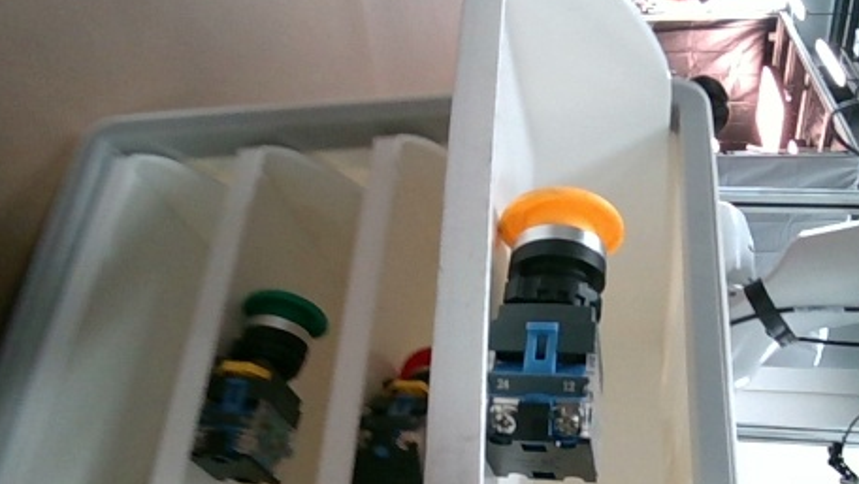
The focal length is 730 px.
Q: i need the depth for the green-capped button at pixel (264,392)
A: 29.1 cm.
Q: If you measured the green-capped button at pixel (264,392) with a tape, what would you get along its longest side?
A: 8.2 cm.
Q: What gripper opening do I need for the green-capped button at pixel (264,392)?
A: 3.6 cm.
